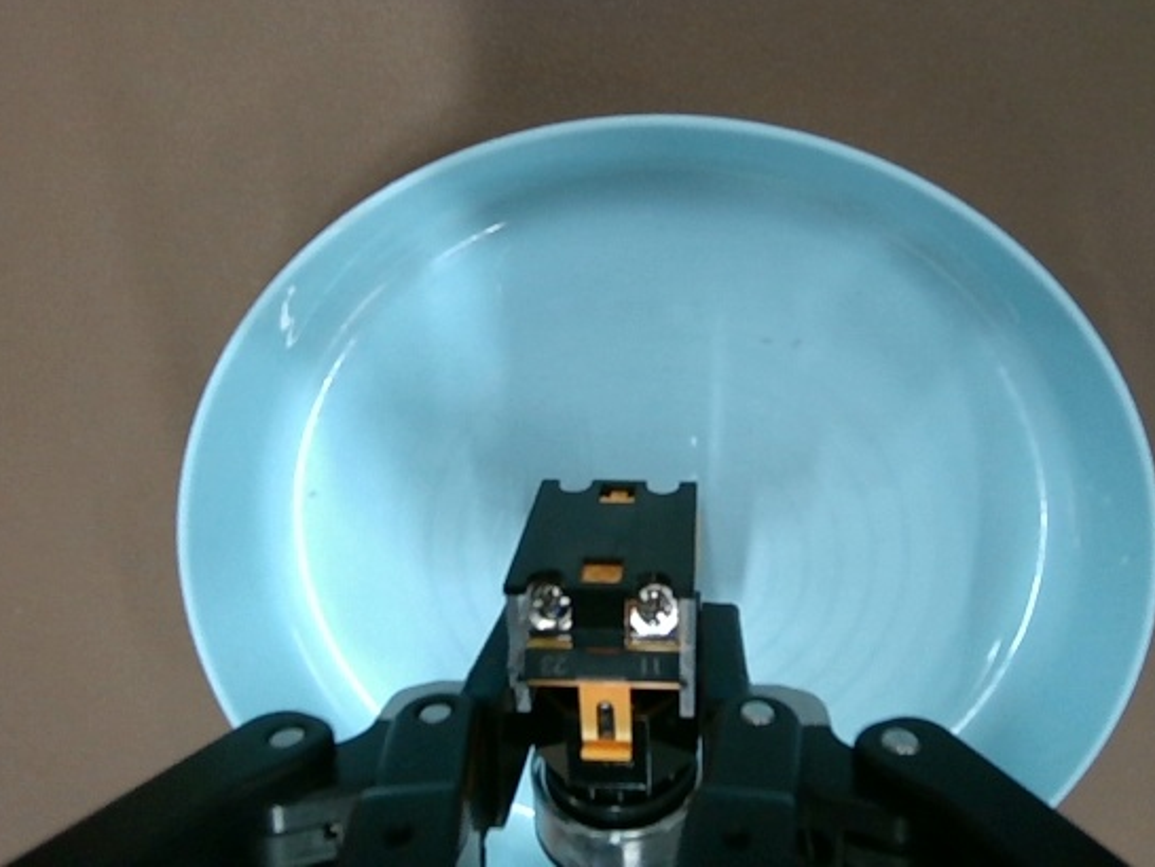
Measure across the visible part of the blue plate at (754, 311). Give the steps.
Physical size: about 16.7 cm
Edge pixels: (206, 397), (1154, 484)
Size in pixels = sqrt((1154 - 206)^2 + (484 - 397)^2) = 952 px
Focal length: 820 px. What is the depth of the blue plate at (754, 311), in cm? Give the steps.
Distance from the camera = focal length * physical size / size in pixels = 820 * 16.7 / 952 = 14.4 cm
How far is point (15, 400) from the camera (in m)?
0.165
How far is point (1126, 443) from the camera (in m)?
0.140
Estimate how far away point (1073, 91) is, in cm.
14.0
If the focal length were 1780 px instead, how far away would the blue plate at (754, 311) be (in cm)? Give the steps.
Distance from the camera = focal length * physical size / size in pixels = 1780 * 16.7 / 952 = 31.2 cm
